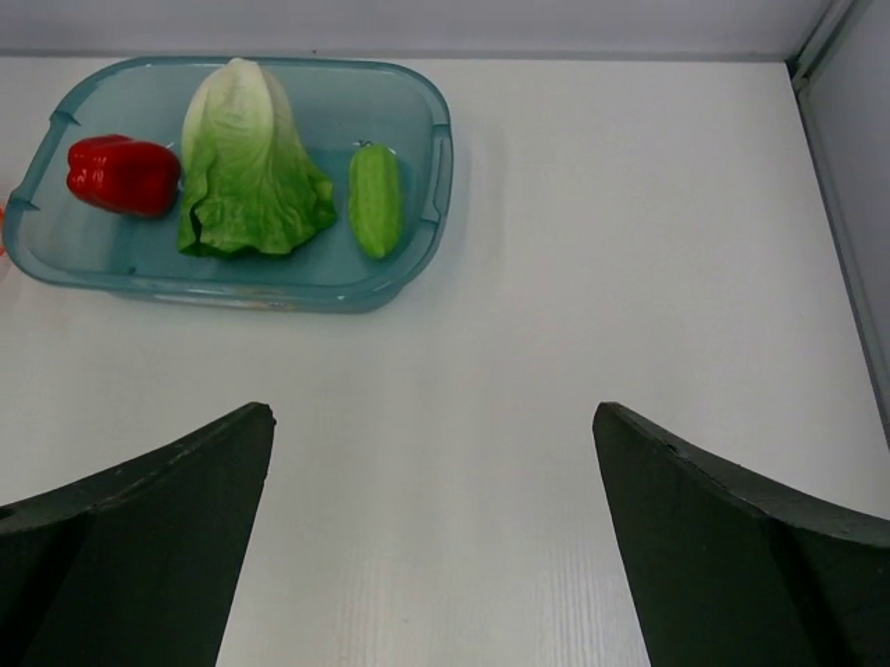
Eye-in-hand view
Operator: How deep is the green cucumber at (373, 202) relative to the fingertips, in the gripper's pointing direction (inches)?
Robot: about 12.6 in
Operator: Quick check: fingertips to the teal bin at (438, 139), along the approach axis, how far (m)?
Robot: about 0.349 m
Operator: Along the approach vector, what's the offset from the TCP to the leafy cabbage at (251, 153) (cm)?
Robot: about 32.7 cm
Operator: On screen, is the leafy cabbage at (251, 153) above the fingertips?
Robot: yes
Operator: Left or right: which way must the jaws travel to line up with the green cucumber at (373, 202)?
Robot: left
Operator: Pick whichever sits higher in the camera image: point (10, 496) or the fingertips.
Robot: the fingertips
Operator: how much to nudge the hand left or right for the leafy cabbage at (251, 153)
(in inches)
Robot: 6.2 in to the left
